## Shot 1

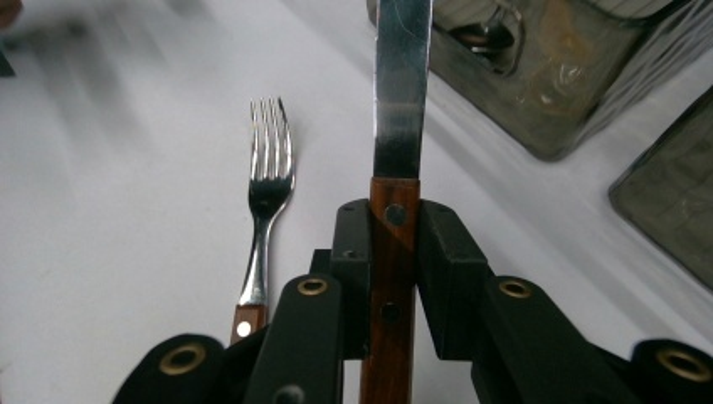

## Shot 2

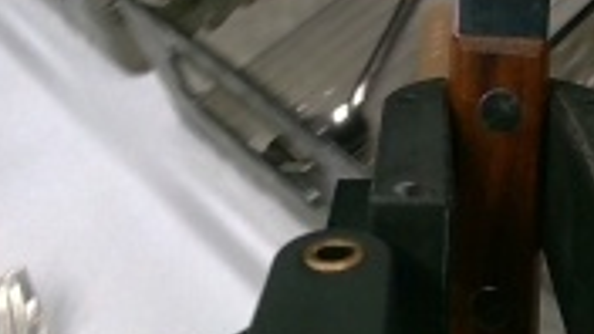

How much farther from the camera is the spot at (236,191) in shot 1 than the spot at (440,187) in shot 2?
117 mm.

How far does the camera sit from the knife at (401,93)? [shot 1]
88 mm.

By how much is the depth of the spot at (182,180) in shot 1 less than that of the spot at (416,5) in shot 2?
143 mm.

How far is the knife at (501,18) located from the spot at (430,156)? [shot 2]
21 mm.

